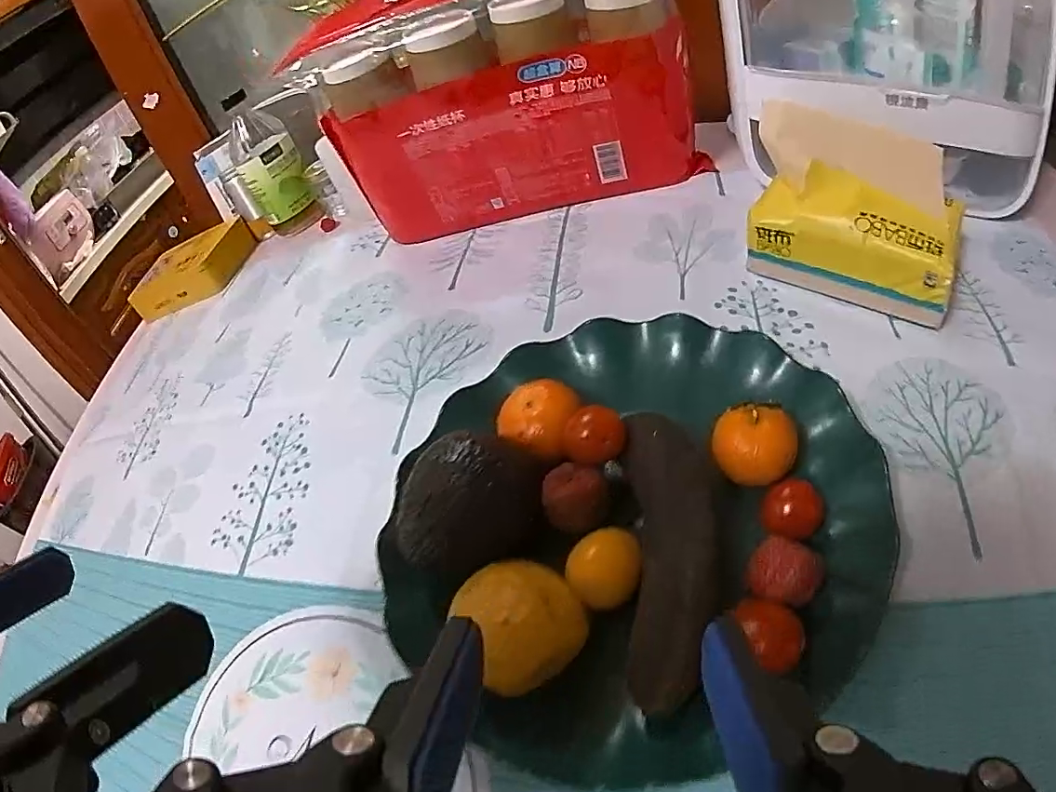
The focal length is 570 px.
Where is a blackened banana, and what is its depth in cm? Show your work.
Position in the image: (670, 559)
Edges: (642, 566), (721, 565)
Span in pixels = √((721 - 642)² + (566 - 565)²) = 79 px
Physical span ≈ 3.1 cm
Depth = focal length · physical span / span in pixels = 570 · 3.1 / 79 = 22.4 cm
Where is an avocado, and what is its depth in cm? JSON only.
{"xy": [465, 499], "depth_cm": 23.4}
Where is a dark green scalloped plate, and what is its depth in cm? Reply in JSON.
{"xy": [856, 438], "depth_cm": 24.3}
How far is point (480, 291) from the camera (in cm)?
40.1
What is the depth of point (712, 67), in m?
0.448
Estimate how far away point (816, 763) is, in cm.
7.4
